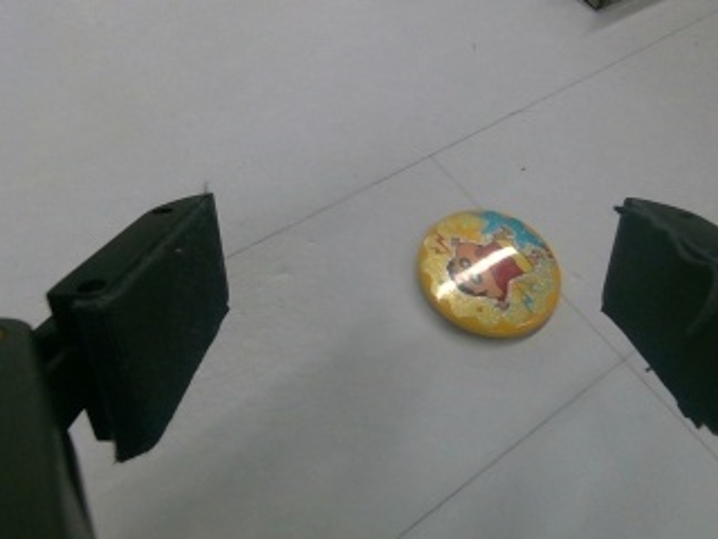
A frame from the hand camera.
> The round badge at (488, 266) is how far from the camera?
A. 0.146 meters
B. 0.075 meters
A
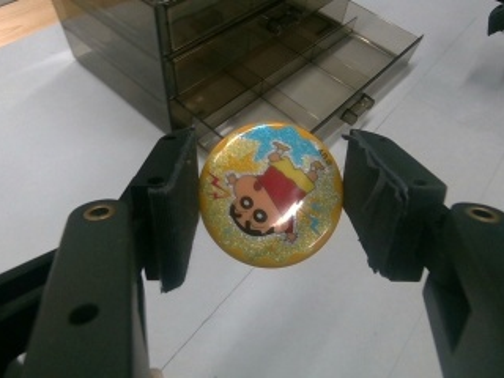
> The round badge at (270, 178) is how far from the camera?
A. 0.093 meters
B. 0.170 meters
A
